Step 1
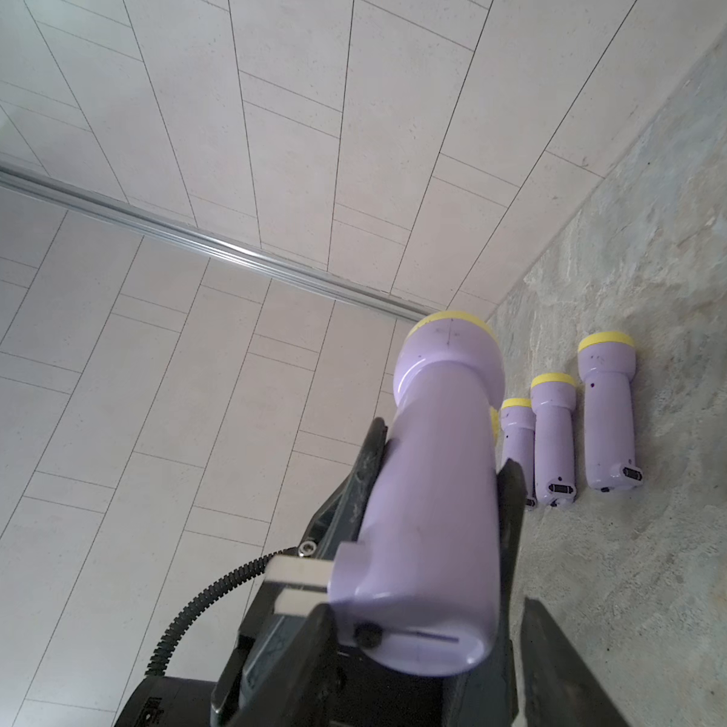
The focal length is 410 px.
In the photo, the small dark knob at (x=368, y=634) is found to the left of the gripper.
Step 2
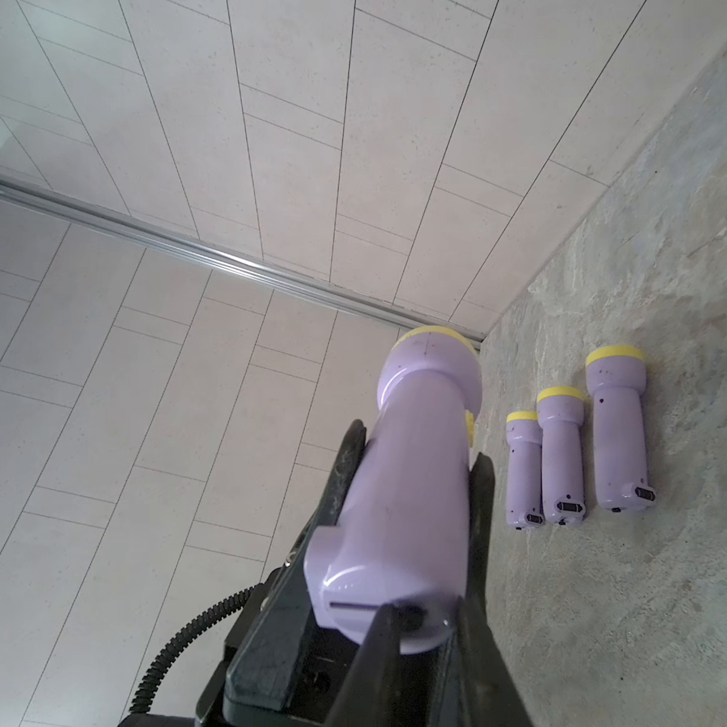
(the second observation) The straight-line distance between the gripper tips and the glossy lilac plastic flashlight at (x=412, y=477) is 3 cm.
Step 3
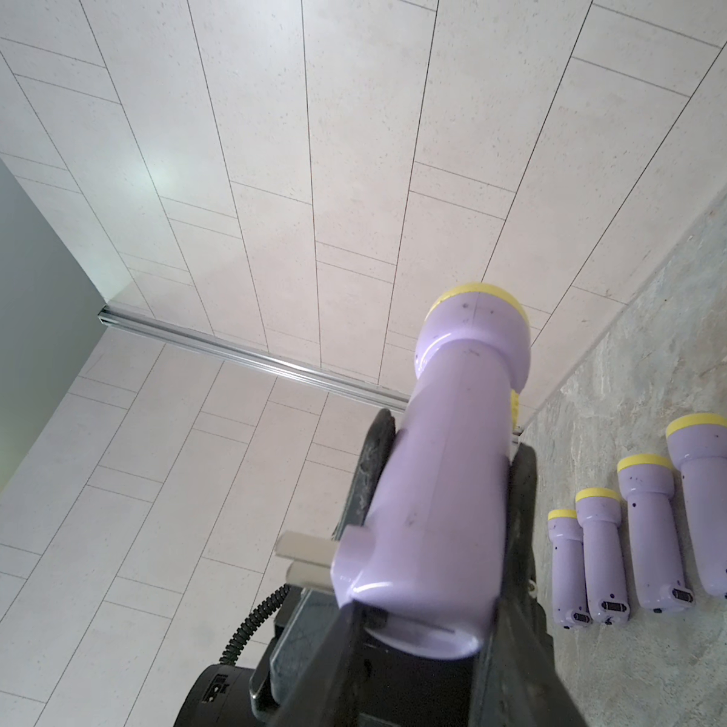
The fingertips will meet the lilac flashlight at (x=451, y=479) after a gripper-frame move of 1 cm right, 2 cm up and 2 cm forward.
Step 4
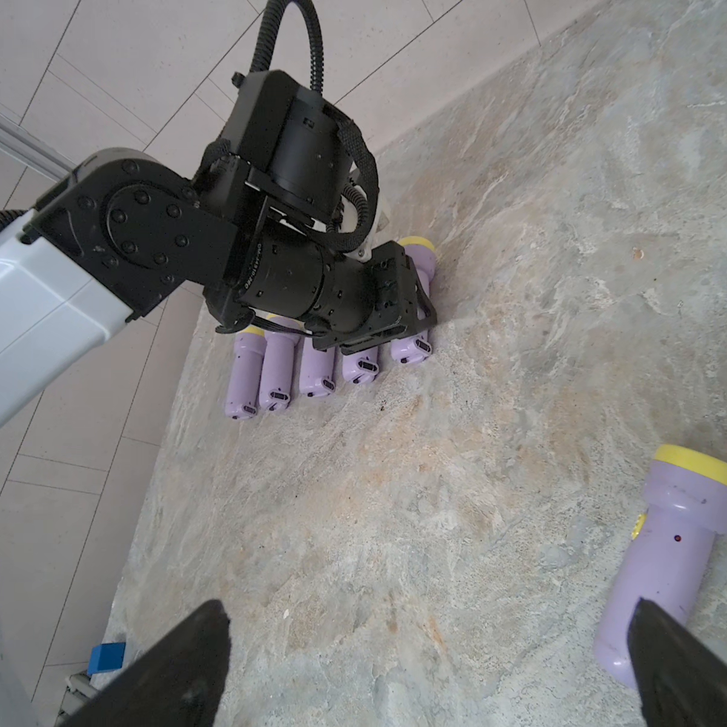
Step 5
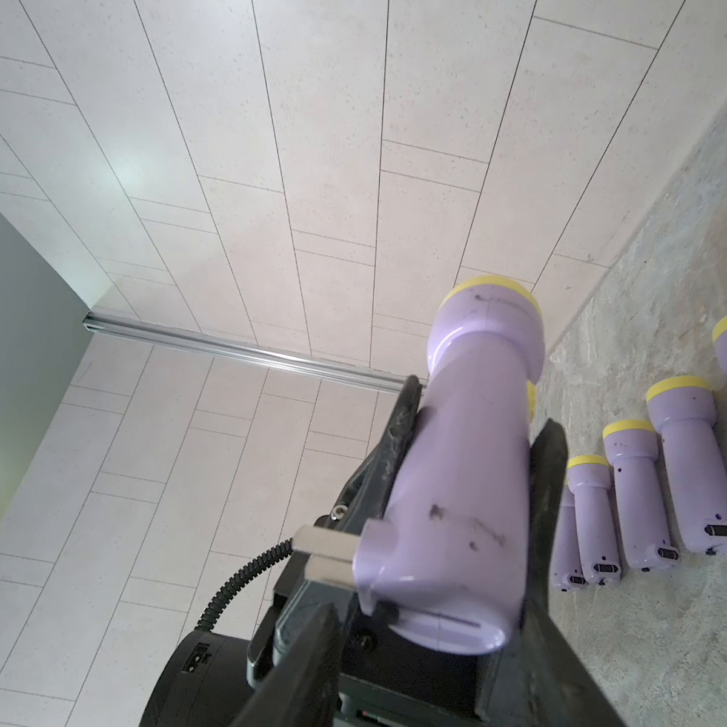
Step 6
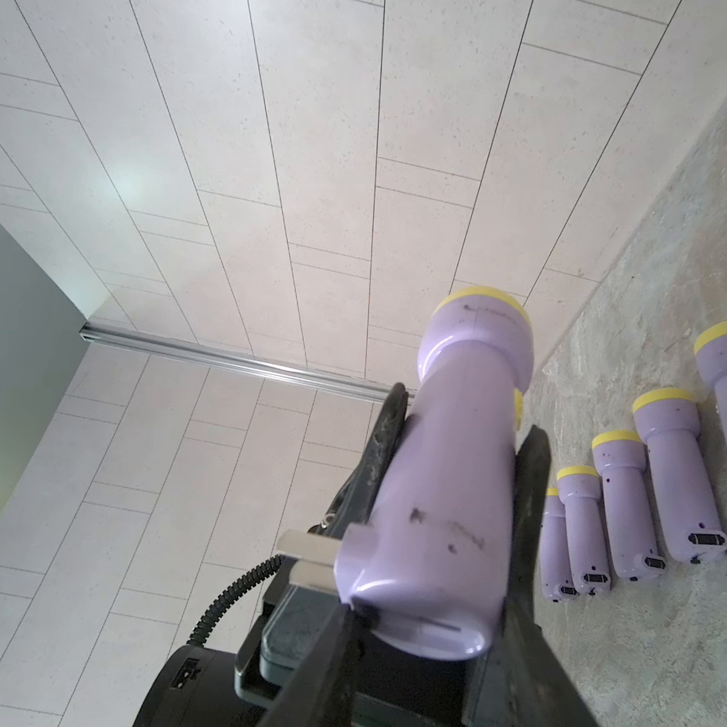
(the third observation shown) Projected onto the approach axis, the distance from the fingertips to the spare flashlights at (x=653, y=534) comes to 20 cm.
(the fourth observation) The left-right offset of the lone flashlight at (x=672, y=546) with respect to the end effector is 13 cm right.
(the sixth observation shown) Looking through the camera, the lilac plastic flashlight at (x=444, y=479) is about 12 cm away.
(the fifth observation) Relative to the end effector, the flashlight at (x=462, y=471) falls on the right.
